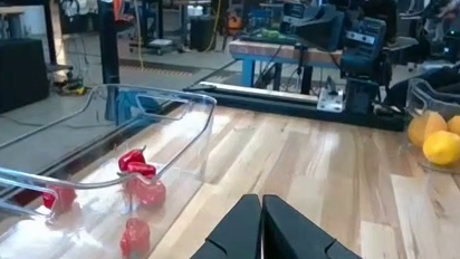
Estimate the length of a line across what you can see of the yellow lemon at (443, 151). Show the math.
True size ≈ 5.1 cm
Edges: (443, 131), (443, 164)
Size in pixels = 164 - 131 = 33 px
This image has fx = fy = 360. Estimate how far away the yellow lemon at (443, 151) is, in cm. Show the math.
Distance from the camera = focal length * true size / size in pixels = 360 * 5.1 / 33 = 55.6 cm
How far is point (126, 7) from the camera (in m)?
4.703
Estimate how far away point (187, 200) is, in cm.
42.5
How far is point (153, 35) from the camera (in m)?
5.050
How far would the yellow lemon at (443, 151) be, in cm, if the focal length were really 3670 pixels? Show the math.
Distance from the camera = focal length * true size / size in pixels = 3670 * 5.1 / 33 = 567.2 cm
